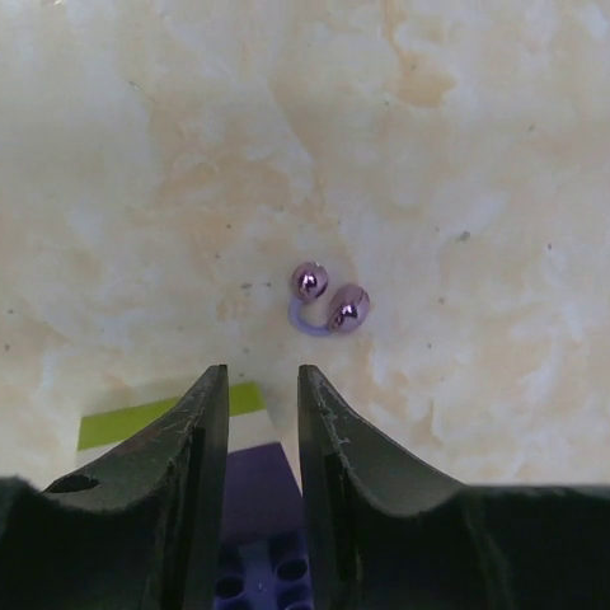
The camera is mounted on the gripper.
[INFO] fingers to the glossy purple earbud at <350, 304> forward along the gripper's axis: 5.1 centimetres
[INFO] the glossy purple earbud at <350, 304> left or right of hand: Right
